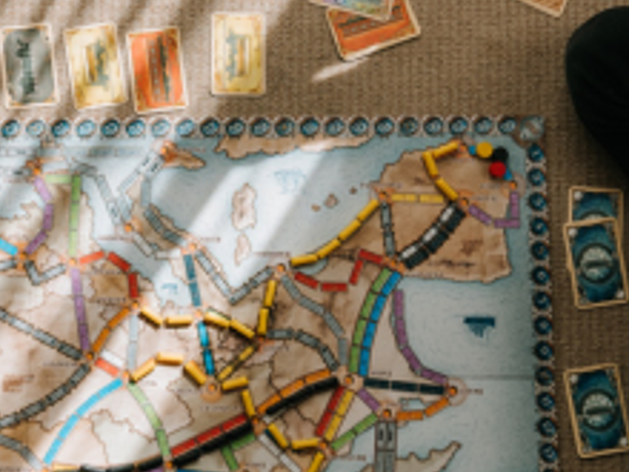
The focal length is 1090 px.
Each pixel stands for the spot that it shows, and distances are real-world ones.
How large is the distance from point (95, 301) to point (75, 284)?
4 centimetres

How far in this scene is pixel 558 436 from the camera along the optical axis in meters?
1.51

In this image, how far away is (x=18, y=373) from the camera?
1.43 meters

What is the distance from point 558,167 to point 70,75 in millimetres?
683

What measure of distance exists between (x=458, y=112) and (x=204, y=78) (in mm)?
354

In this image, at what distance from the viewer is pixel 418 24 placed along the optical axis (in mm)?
1536

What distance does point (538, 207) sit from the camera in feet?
4.99

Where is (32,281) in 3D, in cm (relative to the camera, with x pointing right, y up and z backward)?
(-38, -6, -144)

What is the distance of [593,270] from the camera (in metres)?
1.53

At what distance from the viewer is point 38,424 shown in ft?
4.67

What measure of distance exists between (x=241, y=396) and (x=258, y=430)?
49 millimetres

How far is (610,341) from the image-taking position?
1.54 m

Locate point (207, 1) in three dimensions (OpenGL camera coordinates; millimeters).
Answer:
(-151, 331, -1512)

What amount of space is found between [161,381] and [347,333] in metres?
0.25

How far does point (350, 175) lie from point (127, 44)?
0.36m

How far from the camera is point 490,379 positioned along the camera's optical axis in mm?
1500

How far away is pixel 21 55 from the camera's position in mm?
1464

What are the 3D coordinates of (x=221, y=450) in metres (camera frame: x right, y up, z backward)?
(-0.12, -0.28, -1.45)
